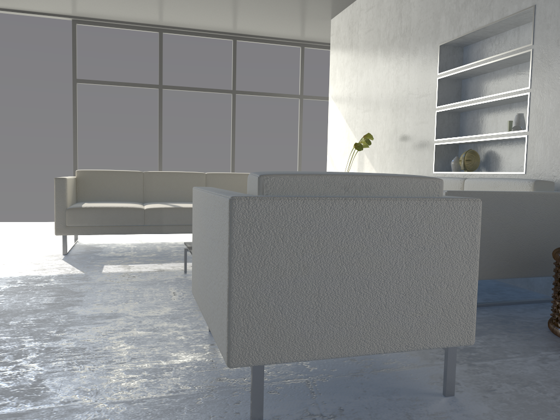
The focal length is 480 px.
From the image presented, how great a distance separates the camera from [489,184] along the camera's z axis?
285 cm

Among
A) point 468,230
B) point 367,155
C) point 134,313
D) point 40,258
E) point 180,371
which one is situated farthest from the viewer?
point 367,155

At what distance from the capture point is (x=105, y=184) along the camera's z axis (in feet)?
14.1

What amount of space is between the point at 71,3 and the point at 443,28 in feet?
13.3

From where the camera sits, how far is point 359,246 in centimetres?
130

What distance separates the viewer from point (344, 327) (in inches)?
51.6

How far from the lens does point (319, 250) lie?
1.27m

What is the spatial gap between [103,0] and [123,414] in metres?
5.11

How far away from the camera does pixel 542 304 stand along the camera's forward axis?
8.37 feet

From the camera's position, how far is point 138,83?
6162 mm

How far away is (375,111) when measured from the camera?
4.71 metres

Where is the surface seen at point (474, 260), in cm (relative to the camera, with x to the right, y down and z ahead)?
(57, 15, 142)

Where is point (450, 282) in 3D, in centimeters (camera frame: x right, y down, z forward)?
(49, 21, 140)

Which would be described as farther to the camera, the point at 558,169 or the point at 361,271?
the point at 558,169

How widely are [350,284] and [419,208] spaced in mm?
288

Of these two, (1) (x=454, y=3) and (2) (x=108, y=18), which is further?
(2) (x=108, y=18)

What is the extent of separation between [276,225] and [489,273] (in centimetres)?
159

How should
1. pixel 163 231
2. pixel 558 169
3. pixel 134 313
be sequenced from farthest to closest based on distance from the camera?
pixel 163 231, pixel 558 169, pixel 134 313

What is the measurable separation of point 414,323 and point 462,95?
290 centimetres

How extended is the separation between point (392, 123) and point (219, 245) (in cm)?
339

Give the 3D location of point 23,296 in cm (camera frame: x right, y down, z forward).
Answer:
(-131, 44, 248)

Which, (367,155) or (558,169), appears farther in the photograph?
(367,155)

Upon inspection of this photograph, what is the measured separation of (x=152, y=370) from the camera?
5.22 ft
